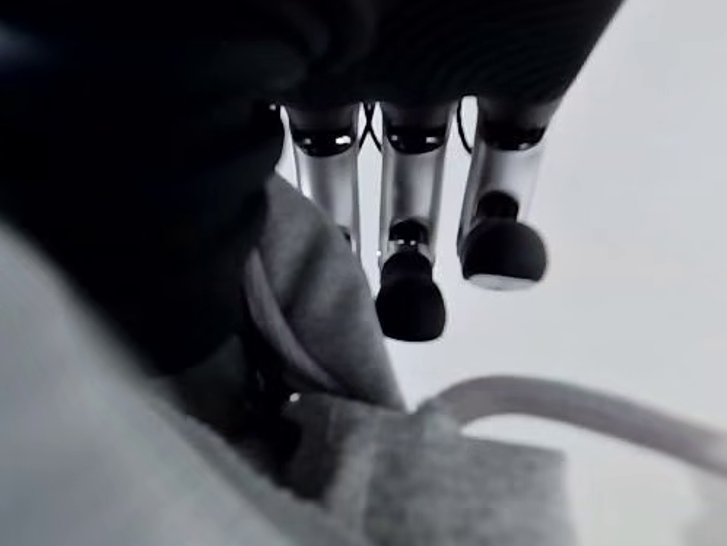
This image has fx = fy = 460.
[request] Can you tell how far the surface at [209, 403] is from the camera?
[reply] ~8.2cm
[request] Estimate the real-world distance between the surface at [237, 310] and the surface at [190, 373].
[reply] ~1.4cm
[request] Let me know the depth of the surface at [237, 310].
[reply] ~8.0cm
[request] Find the distance between the surface at [209, 403] and the surface at [529, 16].
[reply] ~8.3cm
